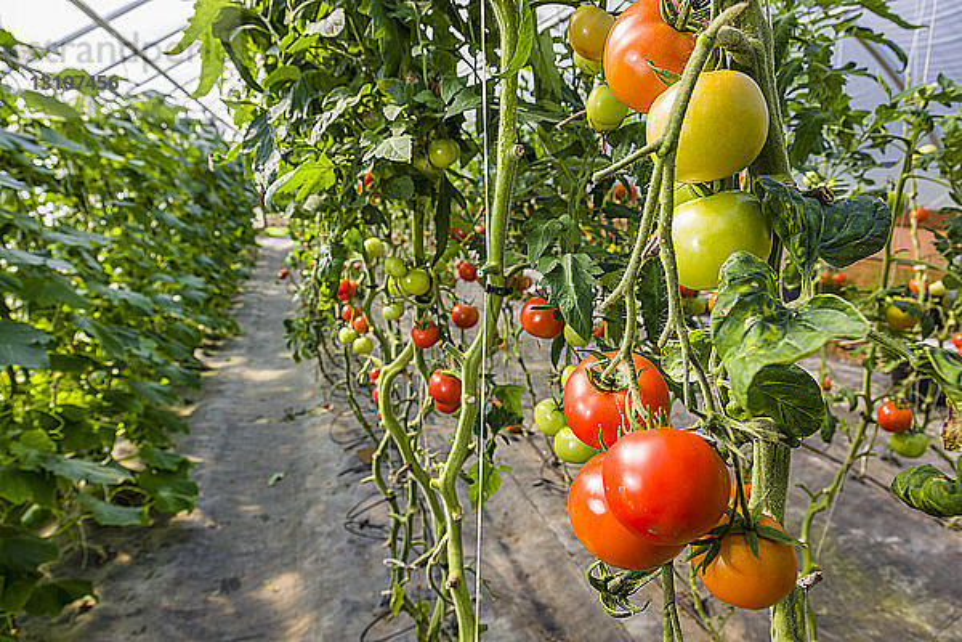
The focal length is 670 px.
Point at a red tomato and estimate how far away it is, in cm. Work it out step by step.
Location: (666, 485)
Endpoints: (605, 459), (723, 507)
Size in the image = sqrt((723 - 605)**2 + (507 - 459)**2) = 127 px
Real size ~ 7.4 cm
Depth = focal length * real size / size in the image = 670 * 7.4 / 127 = 39.0 cm
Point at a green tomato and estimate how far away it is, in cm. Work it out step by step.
Location: (717, 235)
Endpoints: (679, 265), (759, 203)
Size in the image = sqrt((759 - 679)**2 + (265 - 203)**2) = 101 px
Real size ~ 6.4 cm
Depth = focal length * real size / size in the image = 670 * 6.4 / 101 = 42.5 cm
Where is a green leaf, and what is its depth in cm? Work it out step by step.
Location: (772, 323)
Endpoints: (712, 320), (869, 328)
Size in the image = sqrt((869 - 712)**2 + (328 - 320)**2) = 157 px
Real size ~ 7.9 cm
Depth = focal length * real size / size in the image = 670 * 7.9 / 157 = 33.7 cm
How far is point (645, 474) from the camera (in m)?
0.380
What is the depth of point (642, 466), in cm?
38.3
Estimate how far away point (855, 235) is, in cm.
40.3
